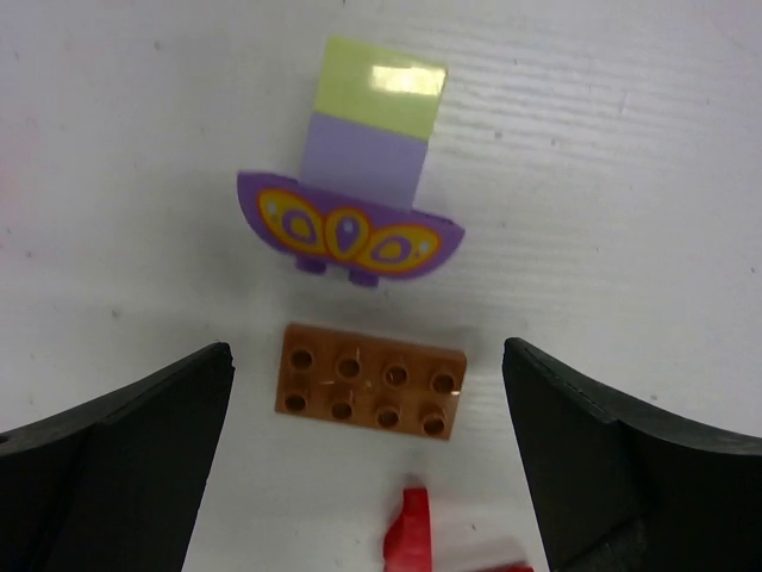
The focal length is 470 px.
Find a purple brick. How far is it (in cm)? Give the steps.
Pixel: (353, 160)
Edges: (305, 147), (419, 176)
Size in the image = √((419 - 305)² + (176 - 147)²) = 118 px
Real size ≈ 3.1 cm
Distance from the camera = focal length × real size / size in the image = 470 × 3.1 / 118 = 12.3 cm
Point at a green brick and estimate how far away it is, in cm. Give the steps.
Pixel: (379, 88)
Edges: (321, 73), (438, 103)
Size in the image = √((438 - 321)² + (103 - 73)²) = 121 px
Real size ≈ 3.1 cm
Distance from the camera = focal length × real size / size in the image = 470 × 3.1 / 121 = 12.0 cm
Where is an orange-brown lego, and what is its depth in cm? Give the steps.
Pixel: (339, 375)
Edges: (280, 367), (458, 396)
Size in the image = √((458 - 280)² + (396 - 367)²) = 180 px
Real size ≈ 6.2 cm
Distance from the camera = focal length × real size / size in the image = 470 × 6.2 / 180 = 16.2 cm
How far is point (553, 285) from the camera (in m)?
0.163
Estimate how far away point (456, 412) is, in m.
0.164
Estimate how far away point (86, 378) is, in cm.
17.2
